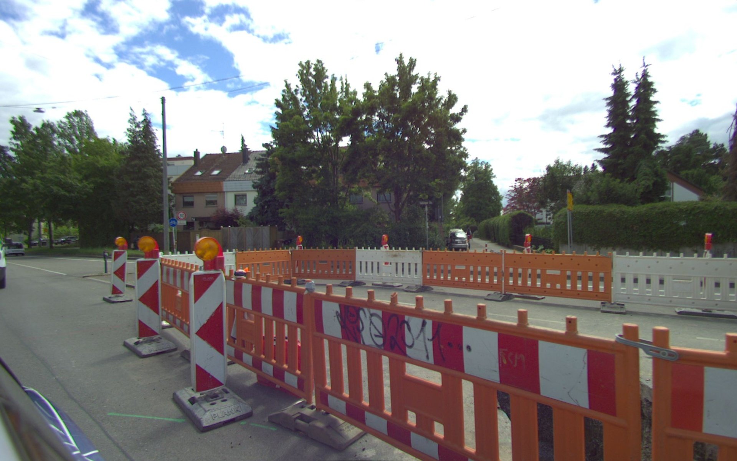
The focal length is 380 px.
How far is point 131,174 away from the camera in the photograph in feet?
123

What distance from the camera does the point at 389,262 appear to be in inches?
427

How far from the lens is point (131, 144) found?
38433 millimetres

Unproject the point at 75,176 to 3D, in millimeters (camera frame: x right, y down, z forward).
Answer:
(-31991, -5646, 42568)

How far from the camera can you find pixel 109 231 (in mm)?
40255

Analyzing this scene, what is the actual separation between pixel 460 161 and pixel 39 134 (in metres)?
50.8

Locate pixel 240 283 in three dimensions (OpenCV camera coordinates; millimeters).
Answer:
(-3312, 1438, 10374)

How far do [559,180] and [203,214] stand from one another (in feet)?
109

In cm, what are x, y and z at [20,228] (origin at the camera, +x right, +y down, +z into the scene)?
(-4832, -15, 5410)

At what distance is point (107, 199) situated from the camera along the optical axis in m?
39.0

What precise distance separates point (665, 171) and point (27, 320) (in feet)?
77.1

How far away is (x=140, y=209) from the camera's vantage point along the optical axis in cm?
3704

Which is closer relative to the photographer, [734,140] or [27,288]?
[27,288]

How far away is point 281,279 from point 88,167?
3900cm

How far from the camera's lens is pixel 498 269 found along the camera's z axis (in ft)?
29.7

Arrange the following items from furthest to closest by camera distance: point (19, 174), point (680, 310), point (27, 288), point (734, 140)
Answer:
point (19, 174) → point (734, 140) → point (27, 288) → point (680, 310)

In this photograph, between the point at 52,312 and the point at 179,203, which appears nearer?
the point at 52,312

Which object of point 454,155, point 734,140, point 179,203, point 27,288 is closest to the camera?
point 27,288

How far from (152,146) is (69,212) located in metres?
9.83

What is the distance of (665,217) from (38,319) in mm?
18243

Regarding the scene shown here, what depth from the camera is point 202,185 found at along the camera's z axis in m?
40.1

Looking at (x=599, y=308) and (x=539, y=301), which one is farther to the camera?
(x=539, y=301)

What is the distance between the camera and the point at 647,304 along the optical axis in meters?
7.27
